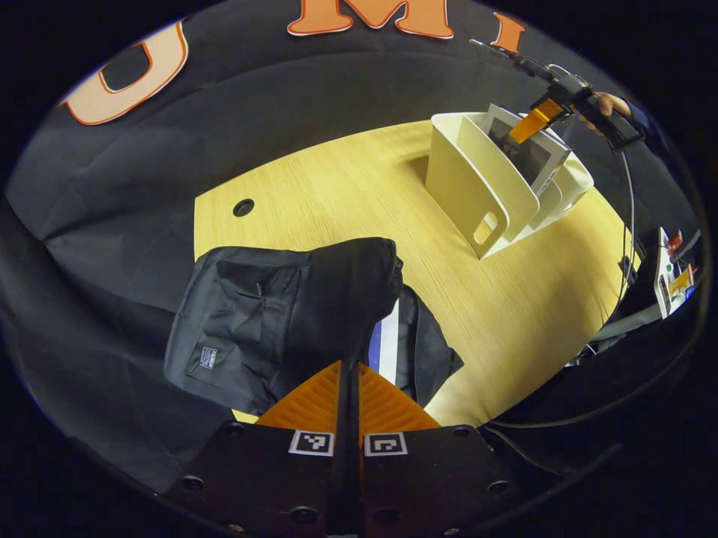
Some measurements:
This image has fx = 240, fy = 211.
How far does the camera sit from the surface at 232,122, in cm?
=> 40.4 centimetres
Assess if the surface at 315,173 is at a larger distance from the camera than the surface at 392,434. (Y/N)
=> Y
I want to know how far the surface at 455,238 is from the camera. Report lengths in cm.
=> 46.3 centimetres
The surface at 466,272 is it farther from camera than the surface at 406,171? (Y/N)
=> N
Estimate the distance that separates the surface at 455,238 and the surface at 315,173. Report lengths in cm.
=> 38.9 centimetres
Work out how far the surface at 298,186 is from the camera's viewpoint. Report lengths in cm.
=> 56.0 centimetres
